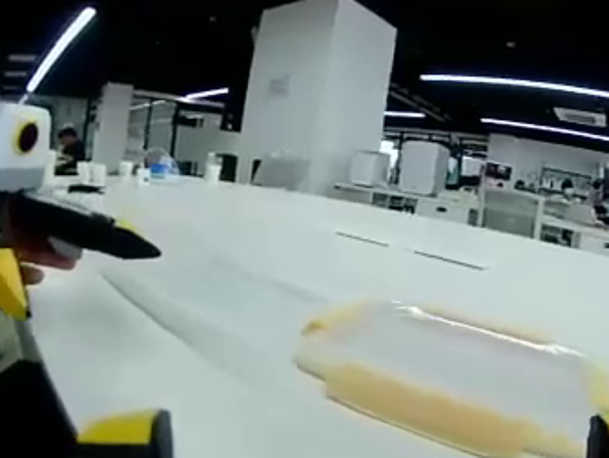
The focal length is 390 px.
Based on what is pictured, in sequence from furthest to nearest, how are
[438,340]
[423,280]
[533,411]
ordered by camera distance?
1. [423,280]
2. [438,340]
3. [533,411]

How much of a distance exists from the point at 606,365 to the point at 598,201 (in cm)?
560.3

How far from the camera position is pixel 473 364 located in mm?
249

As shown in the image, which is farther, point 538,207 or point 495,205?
point 495,205

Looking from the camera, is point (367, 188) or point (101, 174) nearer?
point (101, 174)

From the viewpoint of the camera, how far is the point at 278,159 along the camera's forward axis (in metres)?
2.41

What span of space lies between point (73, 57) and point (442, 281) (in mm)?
6625

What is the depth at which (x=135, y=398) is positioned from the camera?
188 millimetres

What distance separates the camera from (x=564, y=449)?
143 millimetres

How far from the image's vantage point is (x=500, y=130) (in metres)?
4.97

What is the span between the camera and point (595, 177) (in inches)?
170.44

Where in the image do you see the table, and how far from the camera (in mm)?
(228, 303), 344 mm

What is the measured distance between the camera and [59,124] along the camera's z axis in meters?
5.18

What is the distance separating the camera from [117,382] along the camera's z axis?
20.0 cm

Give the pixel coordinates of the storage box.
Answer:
[456, 376]

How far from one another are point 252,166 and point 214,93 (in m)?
2.52

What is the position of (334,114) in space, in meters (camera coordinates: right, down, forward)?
(0.249, -1.046, 3.391)

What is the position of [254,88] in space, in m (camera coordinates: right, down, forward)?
(-0.562, -1.461, 3.831)

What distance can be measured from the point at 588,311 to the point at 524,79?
4.89 meters
